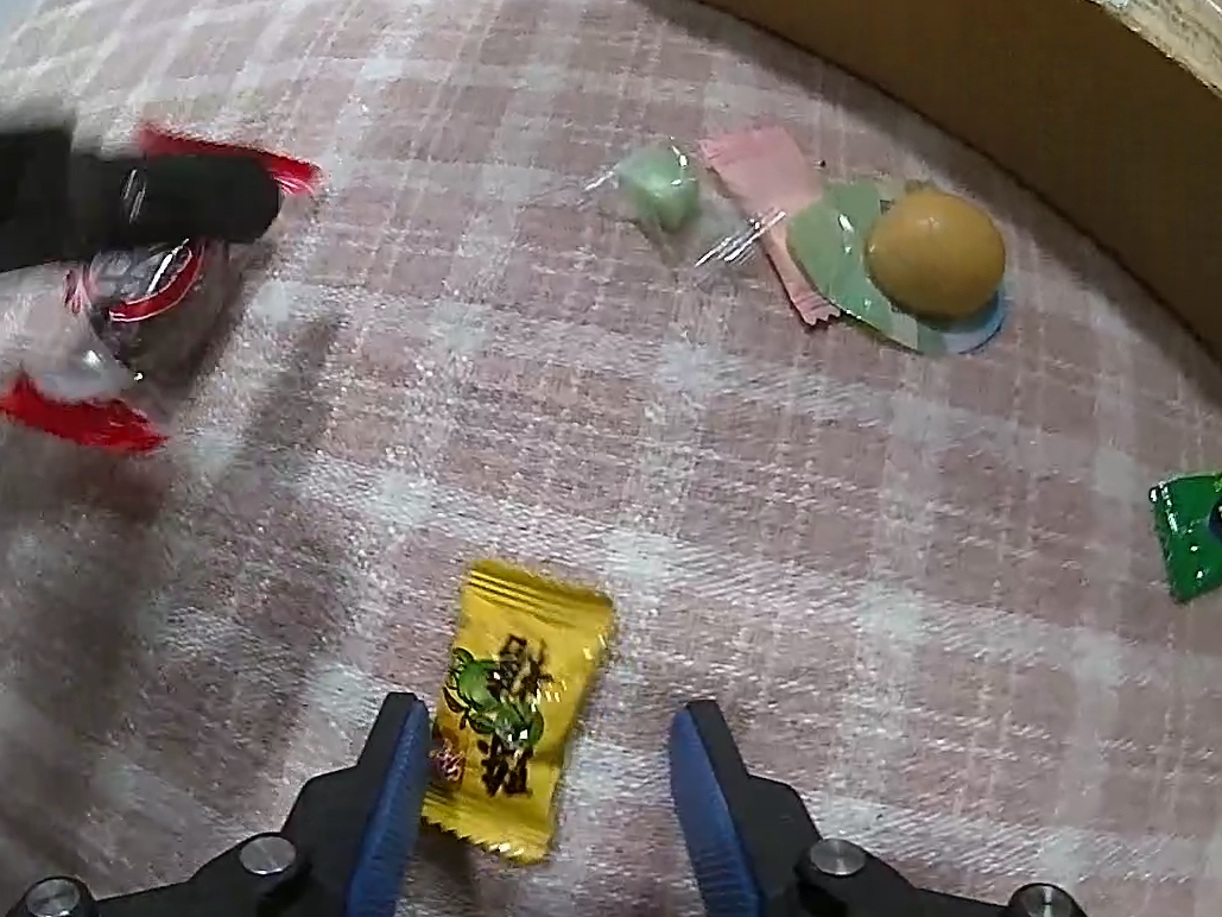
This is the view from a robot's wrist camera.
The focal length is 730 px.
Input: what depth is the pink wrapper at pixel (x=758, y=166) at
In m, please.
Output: approximately 0.142 metres
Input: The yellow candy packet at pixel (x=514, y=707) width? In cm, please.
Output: approximately 2.4 centimetres
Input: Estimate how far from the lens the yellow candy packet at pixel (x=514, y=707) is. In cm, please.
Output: approximately 11.6 centimetres
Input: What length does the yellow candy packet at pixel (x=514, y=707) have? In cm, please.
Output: approximately 4.8 centimetres
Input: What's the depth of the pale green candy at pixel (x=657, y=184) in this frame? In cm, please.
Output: approximately 14.0 centimetres
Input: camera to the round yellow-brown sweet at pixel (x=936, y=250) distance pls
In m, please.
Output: approximately 0.121 metres
